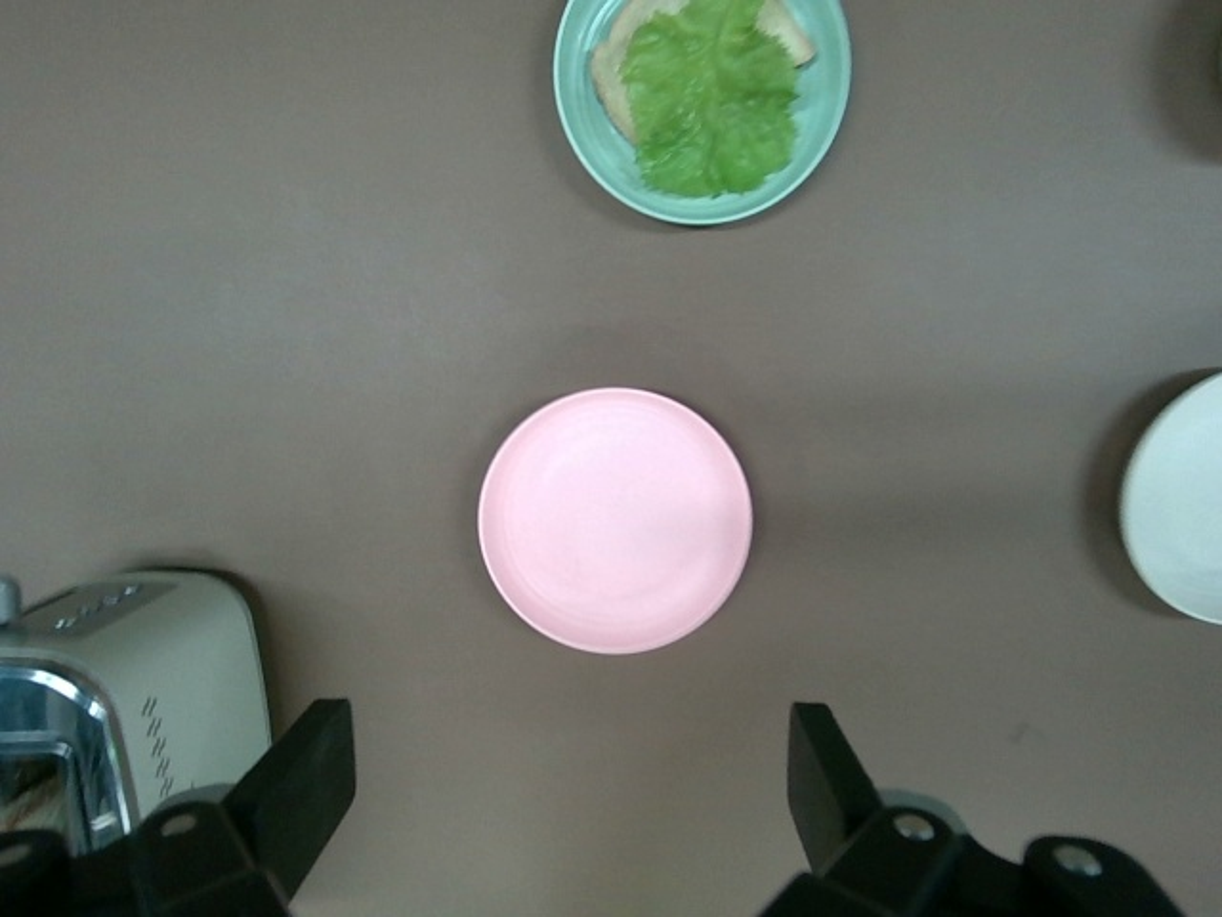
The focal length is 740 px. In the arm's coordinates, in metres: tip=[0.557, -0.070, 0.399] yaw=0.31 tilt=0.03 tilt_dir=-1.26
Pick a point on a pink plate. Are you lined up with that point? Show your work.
Pink plate: pixel (615, 520)
Where the gripper would land: (603, 486)
Error right in the image ≈ 0.008 m
Error up in the image ≈ -0.027 m
Image right, in the arm's axes = (cos(yaw), sin(yaw)) = (cos(0.31), sin(0.31)) = (0.952, 0.305)
Image up, in the arm's axes = (-sin(yaw), cos(yaw)) = (-0.305, 0.952)
Move = error right × image right + error up × image up = 0.008 × (0.952, 0.305) + (-0.027) × (-0.305, 0.952) = (0.016, -0.023) m
Target = tip + move = (0.557, -0.070) + (0.016, -0.023) = (0.573, -0.093) m
Length of the move = √(0.016² + (-0.023)²) = 0.028 m
Lined up (within 0.02 m)? 0.028 ≥ 0.02, so no
